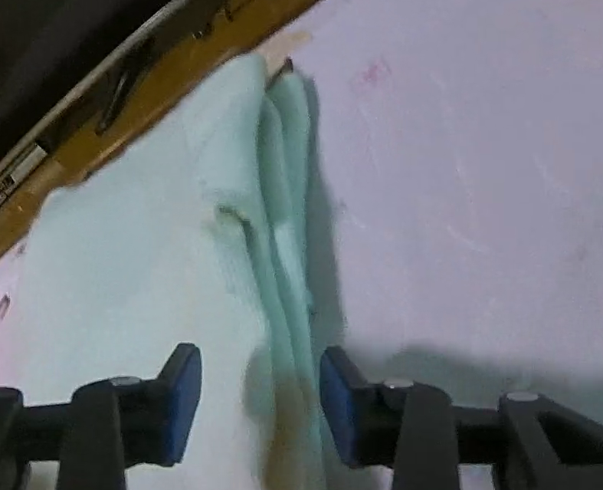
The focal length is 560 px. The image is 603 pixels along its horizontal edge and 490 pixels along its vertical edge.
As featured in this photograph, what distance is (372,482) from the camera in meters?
0.137

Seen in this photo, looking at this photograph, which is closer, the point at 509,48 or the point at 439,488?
the point at 439,488

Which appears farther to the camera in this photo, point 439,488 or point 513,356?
point 513,356

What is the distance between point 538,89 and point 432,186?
0.056 metres

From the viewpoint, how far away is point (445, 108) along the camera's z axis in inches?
8.90

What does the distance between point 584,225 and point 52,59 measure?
2.894 feet

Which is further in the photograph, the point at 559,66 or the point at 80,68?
the point at 80,68

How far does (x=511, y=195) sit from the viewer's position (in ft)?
0.581

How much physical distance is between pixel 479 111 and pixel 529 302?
92mm

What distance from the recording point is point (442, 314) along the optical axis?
16.7 cm

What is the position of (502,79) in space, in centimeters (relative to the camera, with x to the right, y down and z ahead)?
(8.1, -6.5, 21.3)

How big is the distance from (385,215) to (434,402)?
4.81 inches

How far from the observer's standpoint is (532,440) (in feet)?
0.250

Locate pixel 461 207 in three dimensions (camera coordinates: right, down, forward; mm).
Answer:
(54, -12, 189)

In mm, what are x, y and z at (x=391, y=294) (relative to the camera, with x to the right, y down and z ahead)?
(29, 16, 184)

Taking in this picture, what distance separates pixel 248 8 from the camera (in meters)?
0.752

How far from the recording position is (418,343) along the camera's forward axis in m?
0.166

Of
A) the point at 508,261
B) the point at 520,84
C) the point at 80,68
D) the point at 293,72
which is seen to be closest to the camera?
the point at 508,261

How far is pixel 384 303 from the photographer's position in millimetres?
183

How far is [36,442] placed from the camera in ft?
0.278

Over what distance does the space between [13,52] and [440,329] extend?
34.95 inches

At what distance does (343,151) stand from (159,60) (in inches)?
27.69

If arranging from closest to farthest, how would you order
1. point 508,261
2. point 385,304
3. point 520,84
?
point 508,261 → point 385,304 → point 520,84
